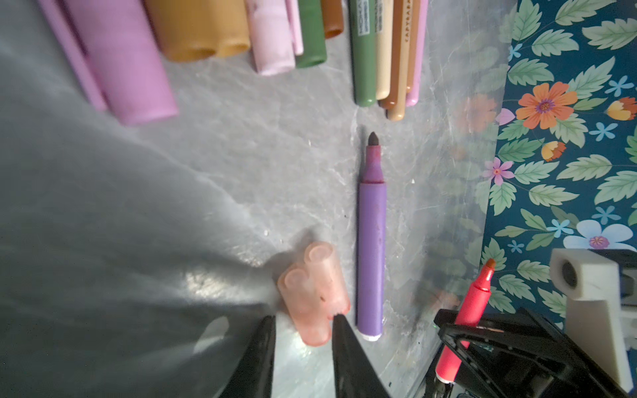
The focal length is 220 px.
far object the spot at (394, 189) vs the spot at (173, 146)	The spot at (394, 189)
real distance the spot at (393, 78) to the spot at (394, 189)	7.1 centimeters
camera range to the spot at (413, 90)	14.8 centimeters
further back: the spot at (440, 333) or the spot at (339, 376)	The spot at (440, 333)
